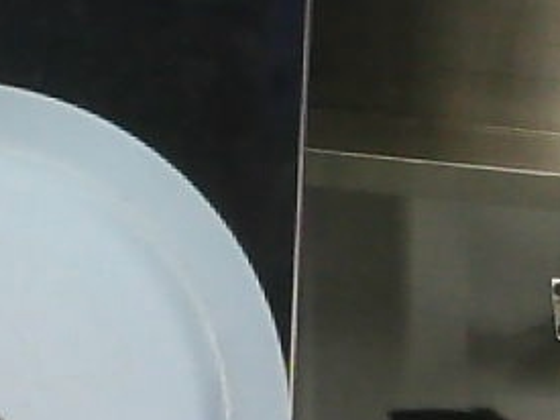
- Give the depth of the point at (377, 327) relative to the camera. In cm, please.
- Approximately 118.1 cm
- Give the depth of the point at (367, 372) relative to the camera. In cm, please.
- Approximately 115.1 cm
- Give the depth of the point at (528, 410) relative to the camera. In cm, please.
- Approximately 115.5 cm
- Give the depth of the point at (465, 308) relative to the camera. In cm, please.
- Approximately 120.6 cm
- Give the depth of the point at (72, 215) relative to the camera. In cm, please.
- Approximately 28.2 cm
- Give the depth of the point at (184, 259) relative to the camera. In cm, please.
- Approximately 27.5 cm
